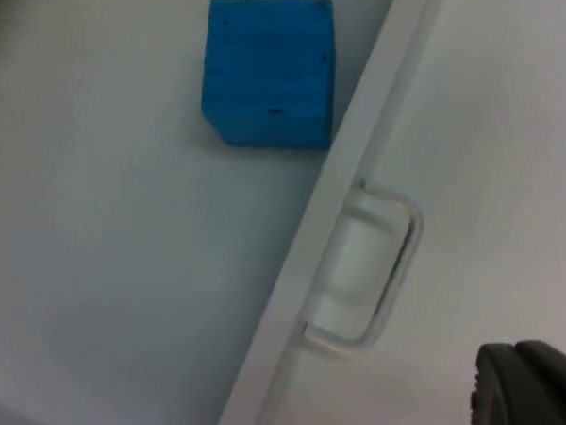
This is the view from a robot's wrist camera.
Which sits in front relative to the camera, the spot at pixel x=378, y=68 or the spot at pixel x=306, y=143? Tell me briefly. The spot at pixel x=378, y=68 is in front.
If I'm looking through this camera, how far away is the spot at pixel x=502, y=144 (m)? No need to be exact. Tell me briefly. Estimated at 0.26 meters.
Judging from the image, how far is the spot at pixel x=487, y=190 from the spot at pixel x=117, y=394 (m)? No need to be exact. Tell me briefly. I get 0.20 meters.
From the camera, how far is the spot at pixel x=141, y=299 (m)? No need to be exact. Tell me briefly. Estimated at 0.29 meters.
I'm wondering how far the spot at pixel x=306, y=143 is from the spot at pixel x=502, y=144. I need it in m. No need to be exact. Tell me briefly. Looks like 0.09 meters.
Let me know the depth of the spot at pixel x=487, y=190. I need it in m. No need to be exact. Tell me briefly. I'd say 0.26 meters.
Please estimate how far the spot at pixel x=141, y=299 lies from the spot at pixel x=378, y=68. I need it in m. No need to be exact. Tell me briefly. 0.16 meters or so.
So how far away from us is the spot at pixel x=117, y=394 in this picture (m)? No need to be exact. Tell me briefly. 0.28 meters, roughly.
